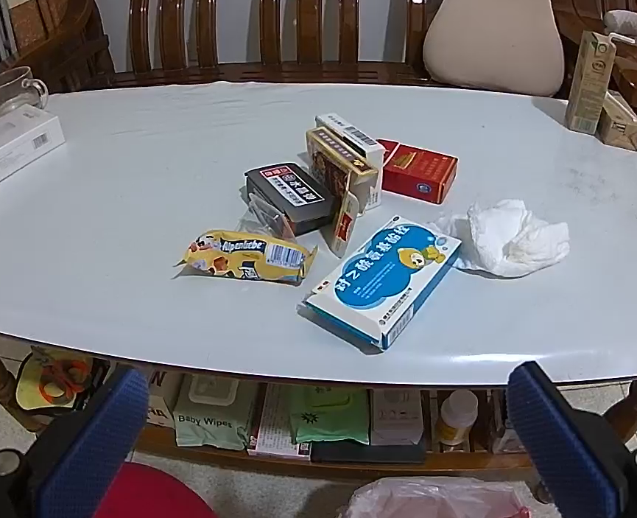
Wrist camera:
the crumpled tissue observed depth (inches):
13.3
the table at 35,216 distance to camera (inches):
16.2
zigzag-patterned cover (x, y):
Not in view
